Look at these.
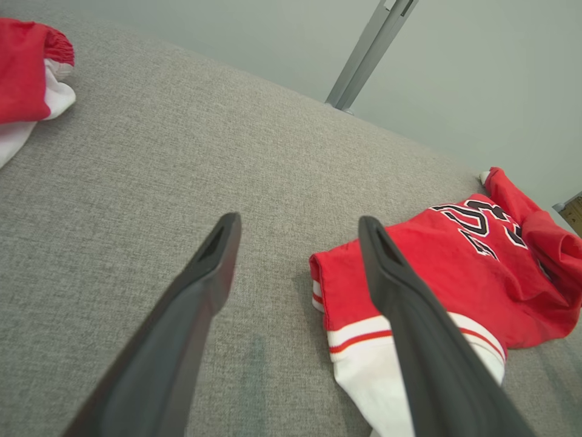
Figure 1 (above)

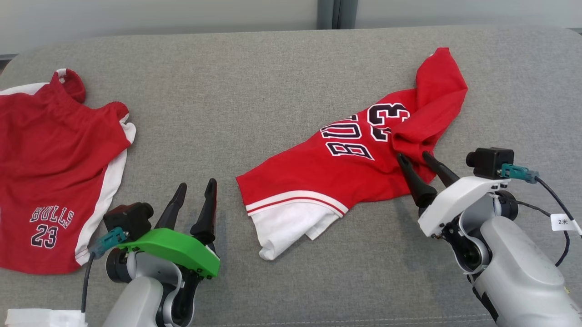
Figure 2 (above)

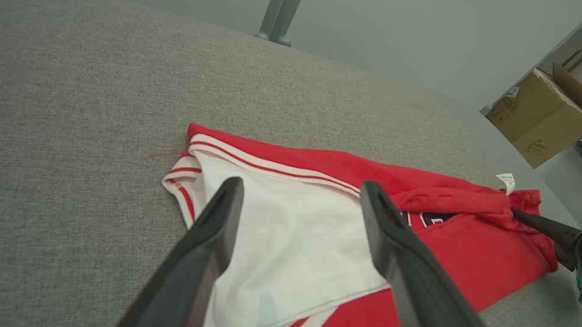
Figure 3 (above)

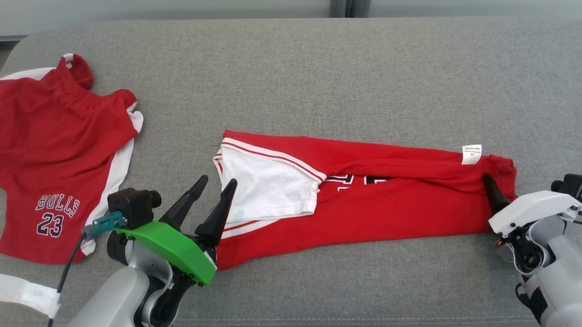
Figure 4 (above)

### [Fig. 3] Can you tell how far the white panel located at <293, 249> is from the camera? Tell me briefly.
18.3 centimetres from the camera.

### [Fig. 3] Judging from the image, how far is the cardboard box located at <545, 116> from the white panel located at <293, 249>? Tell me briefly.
Best guess: 118.6 centimetres.

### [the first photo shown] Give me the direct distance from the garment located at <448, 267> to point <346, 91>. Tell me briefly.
Around 54.4 centimetres.

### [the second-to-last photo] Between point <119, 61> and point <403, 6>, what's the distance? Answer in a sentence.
That's roughly 68.1 centimetres.

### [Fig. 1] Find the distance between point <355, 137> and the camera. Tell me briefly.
Around 33.8 centimetres.

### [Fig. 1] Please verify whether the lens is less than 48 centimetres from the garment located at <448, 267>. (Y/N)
Y

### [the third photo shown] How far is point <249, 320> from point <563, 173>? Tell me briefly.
About 241.4 centimetres apart.

